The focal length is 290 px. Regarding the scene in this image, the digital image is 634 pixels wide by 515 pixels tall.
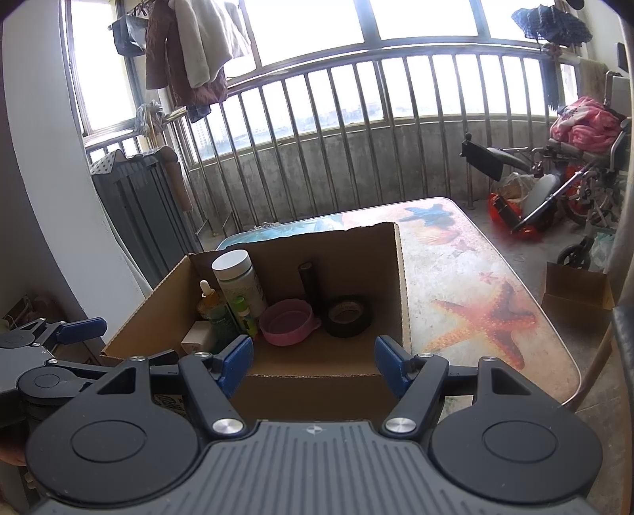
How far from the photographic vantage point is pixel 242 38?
137.4cm

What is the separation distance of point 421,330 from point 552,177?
1128mm

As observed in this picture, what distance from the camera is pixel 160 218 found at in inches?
50.46

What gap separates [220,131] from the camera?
1.627 meters

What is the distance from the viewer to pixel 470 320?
343 millimetres

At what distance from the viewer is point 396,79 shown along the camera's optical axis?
1254 millimetres

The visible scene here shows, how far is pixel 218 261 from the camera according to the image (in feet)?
1.346

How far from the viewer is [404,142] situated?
56.87 inches

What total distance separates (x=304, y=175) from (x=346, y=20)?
1011 mm

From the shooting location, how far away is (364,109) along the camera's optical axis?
1.388 m

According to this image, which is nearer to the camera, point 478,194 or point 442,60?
point 442,60

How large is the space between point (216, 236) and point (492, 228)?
69.10 inches

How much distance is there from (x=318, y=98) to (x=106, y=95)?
1.566 meters

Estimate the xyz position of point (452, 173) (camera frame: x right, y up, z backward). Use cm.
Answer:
(75.1, 56.1, -145.6)

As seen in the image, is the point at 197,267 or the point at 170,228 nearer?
the point at 197,267

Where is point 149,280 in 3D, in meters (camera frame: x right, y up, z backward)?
(-0.758, -0.025, -1.213)
